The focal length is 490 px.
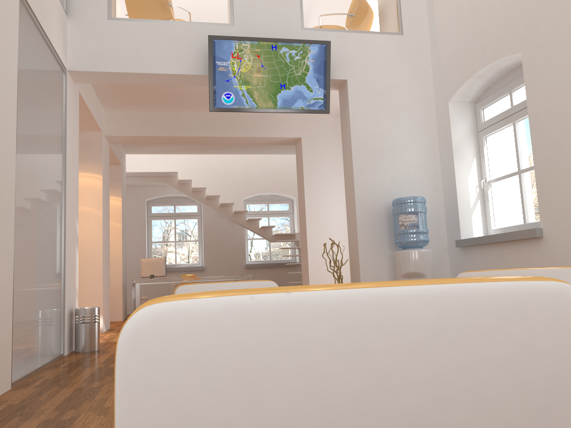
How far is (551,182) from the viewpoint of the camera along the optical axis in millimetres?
4208

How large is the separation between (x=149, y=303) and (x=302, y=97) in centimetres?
507

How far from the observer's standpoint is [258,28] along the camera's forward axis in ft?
19.0

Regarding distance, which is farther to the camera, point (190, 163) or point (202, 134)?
point (190, 163)

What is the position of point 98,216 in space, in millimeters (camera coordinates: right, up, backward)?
(-2765, -37, -7332)

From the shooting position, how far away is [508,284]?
95 centimetres

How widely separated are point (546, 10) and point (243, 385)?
4553 millimetres

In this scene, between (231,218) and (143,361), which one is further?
(231,218)

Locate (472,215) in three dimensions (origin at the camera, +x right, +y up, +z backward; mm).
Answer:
(2141, -22, -5676)

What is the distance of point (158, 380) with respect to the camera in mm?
833

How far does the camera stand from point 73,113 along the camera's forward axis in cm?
559

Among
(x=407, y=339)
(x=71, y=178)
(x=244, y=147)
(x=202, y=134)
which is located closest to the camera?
(x=407, y=339)

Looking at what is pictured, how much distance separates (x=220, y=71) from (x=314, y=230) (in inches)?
136

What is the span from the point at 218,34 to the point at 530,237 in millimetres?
3940

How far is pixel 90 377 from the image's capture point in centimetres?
371

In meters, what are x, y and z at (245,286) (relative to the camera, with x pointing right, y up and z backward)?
(-0.35, -0.62, -4.27)

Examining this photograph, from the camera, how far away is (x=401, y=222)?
5.45 meters

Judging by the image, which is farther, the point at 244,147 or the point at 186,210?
the point at 186,210

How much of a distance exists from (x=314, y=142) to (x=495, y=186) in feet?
11.0

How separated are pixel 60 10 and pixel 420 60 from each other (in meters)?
4.14

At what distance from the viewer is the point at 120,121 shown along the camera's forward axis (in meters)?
7.78

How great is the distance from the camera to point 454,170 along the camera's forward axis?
18.8ft

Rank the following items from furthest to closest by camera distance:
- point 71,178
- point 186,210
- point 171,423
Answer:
point 186,210 → point 71,178 → point 171,423
